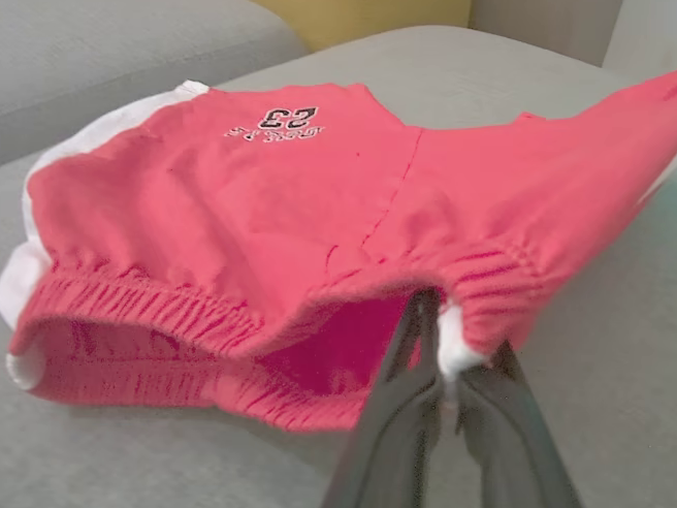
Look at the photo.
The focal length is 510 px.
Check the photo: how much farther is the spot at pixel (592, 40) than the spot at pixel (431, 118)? around 0.489m
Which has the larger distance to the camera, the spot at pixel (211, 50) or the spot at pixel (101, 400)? the spot at pixel (211, 50)
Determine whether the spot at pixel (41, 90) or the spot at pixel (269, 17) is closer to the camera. the spot at pixel (41, 90)
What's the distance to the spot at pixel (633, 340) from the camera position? around 0.220m
